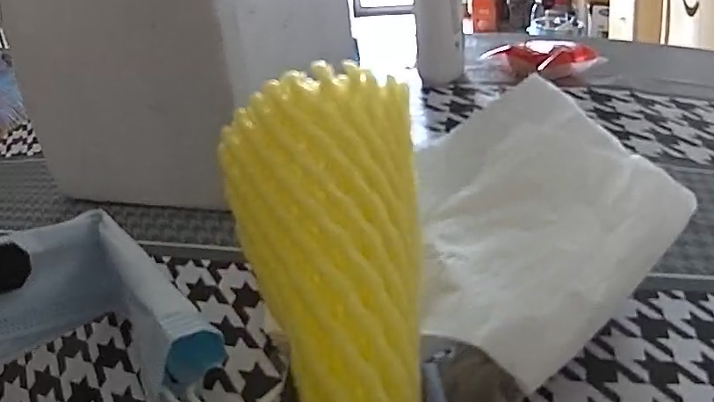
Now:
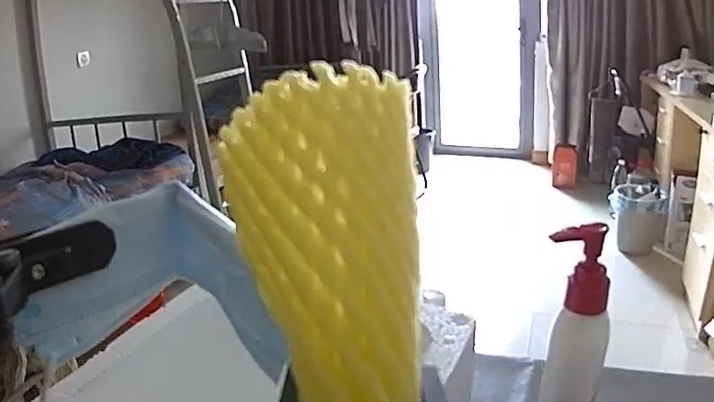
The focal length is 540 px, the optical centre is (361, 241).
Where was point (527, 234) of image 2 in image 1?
hidden
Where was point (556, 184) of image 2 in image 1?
[477, 30]
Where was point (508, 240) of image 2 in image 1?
hidden
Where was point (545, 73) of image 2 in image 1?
out of view
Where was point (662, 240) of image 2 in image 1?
hidden
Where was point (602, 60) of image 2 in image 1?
out of view
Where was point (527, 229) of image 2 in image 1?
hidden
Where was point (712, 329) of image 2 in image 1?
hidden
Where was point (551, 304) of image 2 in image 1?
hidden
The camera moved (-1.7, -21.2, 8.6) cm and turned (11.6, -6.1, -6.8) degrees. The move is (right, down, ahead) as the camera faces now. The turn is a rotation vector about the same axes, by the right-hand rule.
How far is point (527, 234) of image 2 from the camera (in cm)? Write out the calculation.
Same point in image 1: hidden, so can't triangulate
Depth by eye ≈ 263.2 cm
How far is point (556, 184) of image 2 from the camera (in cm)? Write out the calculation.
Same point in image 1: (477, 30)
Lens distortion: too large to triangulate
Depth by eye ≈ 325.0 cm
